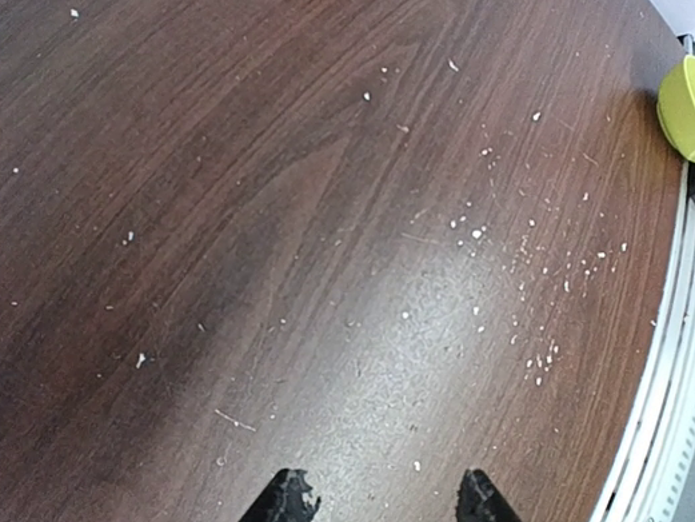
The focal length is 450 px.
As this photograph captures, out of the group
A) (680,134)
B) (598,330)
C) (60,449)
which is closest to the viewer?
(60,449)

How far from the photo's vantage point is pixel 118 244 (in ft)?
0.527

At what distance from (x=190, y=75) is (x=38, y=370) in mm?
138

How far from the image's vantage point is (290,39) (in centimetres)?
20.3

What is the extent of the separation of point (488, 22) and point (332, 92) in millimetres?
142

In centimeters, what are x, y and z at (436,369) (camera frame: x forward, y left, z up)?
(20.8, -4.2, -5.2)

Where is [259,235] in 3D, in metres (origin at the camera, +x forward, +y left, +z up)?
(0.184, 0.037, 0.010)

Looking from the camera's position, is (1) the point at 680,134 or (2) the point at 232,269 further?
(1) the point at 680,134

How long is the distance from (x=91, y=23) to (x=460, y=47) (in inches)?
8.15

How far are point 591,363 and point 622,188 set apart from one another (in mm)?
140

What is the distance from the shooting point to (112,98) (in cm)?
16.6

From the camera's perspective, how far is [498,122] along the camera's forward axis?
250mm

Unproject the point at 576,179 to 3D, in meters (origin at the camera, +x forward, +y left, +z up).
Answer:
(0.273, -0.154, 0.055)

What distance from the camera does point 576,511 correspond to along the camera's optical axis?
233 mm

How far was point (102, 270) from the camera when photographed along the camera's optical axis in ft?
0.515

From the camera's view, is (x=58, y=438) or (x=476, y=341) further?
(x=476, y=341)

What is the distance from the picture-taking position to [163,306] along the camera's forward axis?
0.165 metres

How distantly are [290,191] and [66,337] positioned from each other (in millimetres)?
111

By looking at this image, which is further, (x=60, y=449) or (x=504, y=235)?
(x=504, y=235)

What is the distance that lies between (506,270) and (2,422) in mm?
250

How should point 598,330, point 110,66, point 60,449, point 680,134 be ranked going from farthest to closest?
1. point 680,134
2. point 598,330
3. point 110,66
4. point 60,449

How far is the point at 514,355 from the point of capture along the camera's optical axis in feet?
0.747

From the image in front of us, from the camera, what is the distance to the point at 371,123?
21.4cm
